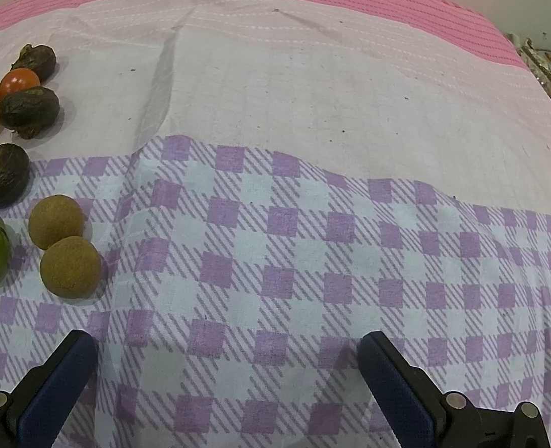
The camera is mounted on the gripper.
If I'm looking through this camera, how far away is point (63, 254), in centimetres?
9.4 centimetres.
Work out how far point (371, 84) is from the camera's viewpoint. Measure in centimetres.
19.5 centimetres.
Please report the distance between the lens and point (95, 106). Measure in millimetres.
156 millimetres.
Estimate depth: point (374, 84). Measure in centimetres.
19.6 centimetres.
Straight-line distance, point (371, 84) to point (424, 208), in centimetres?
10.0 centimetres.
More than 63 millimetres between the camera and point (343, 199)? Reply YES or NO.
YES.
